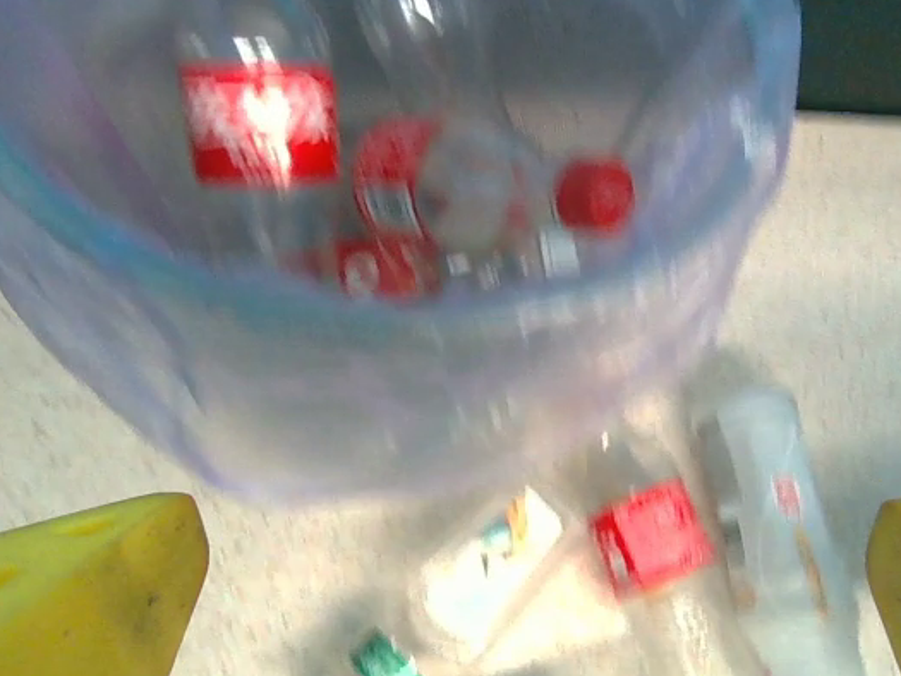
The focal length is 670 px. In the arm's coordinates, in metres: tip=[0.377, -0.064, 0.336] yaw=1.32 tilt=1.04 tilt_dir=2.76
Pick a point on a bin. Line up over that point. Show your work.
Bin: pixel (697, 273)
Where the gripper would land: (402, 652)
Offset right in the image ≈ 0.057 m
Offset up in the image ≈ 0.082 m
Image right, in the arm's axes = (cos(yaw), sin(yaw)) = (cos(1.32), sin(1.32)) = (0.248, 0.969)
Image up, in the arm's axes = (-sin(yaw), cos(yaw)) = (-0.969, 0.248)
Move = offset right × image right + offset up × image up = 0.057 × (0.248, 0.969) + 0.082 × (-0.969, 0.248) = (-0.065, 0.076) m
New position = tip + move = (0.377, -0.064) + (-0.065, 0.076) = (0.312, 0.012) m
Length of the move = √((-0.065)² + 0.076²) = 0.100 m
Lined up to begin with (within 0.02 m)? 0.100 ≥ 0.02, so no
